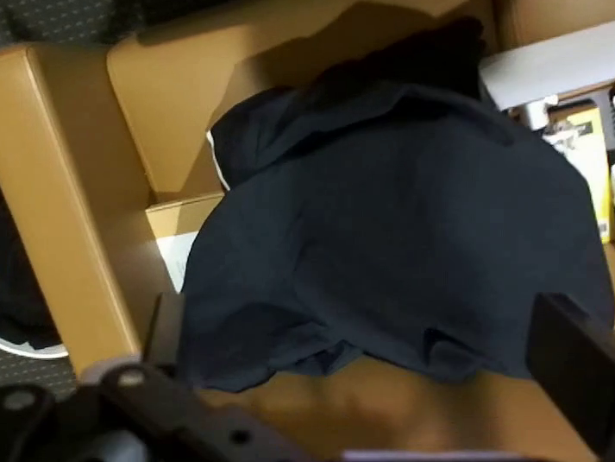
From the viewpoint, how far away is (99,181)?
833 millimetres

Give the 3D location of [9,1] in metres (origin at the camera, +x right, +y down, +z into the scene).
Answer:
(-0.633, -0.488, 1.311)

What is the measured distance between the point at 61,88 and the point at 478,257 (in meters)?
0.551

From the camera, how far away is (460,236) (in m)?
0.747

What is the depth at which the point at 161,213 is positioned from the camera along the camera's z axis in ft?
3.279

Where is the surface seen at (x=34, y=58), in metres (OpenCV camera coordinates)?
(-0.326, -0.207, 0.739)

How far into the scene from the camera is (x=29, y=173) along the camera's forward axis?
0.759 m

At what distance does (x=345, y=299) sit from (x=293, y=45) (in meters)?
0.385

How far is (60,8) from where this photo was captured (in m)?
1.313

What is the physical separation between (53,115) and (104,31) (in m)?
0.649

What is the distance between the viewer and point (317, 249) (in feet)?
2.696

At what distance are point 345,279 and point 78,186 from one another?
14.14 inches

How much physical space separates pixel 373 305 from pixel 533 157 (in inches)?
10.18

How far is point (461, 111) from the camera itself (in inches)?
28.37

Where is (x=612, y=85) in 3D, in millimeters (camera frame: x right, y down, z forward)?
(416, -198, 927)

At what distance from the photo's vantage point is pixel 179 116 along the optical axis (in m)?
0.978

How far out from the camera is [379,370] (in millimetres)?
895

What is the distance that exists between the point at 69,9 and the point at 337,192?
86.0 centimetres
